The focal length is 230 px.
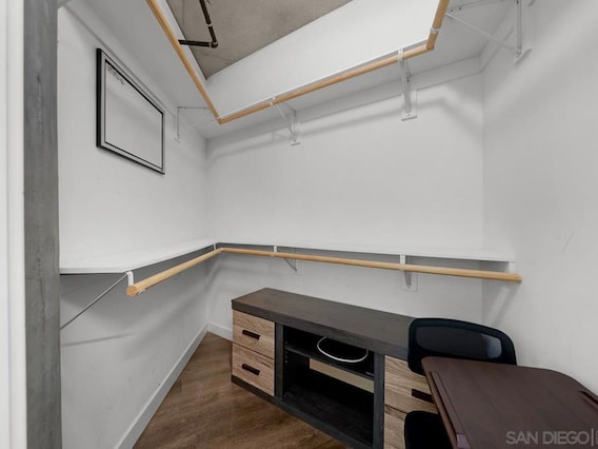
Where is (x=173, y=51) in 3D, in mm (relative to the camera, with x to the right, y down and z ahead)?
(-760, -1044, 1350)

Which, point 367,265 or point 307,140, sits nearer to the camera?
point 367,265

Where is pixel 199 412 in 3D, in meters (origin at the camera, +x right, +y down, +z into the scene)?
(-0.67, 1.26, 1.50)

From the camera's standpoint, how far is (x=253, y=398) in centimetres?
164

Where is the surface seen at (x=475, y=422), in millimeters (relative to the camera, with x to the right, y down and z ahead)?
(446, 500, 580)

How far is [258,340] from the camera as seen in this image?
65.5 inches

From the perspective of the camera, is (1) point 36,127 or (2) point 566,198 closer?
(1) point 36,127

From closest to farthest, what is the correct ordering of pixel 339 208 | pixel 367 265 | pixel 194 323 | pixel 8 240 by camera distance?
pixel 8 240, pixel 367 265, pixel 339 208, pixel 194 323

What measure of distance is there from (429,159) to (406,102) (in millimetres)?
415

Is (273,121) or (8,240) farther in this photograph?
(273,121)

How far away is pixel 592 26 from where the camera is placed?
0.71 metres

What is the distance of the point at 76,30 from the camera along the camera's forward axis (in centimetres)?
100

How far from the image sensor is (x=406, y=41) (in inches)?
52.2

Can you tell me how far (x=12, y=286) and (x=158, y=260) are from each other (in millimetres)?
630

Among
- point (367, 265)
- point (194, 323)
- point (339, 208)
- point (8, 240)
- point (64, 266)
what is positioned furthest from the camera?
point (194, 323)

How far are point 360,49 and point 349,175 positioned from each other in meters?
0.81

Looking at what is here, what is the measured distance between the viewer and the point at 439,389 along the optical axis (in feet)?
2.27

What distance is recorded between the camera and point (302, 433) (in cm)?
138

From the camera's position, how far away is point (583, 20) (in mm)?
738

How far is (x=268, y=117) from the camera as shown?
209 centimetres

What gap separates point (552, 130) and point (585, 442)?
96cm

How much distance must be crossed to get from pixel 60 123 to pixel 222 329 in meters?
2.17

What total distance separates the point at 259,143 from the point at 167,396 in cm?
219
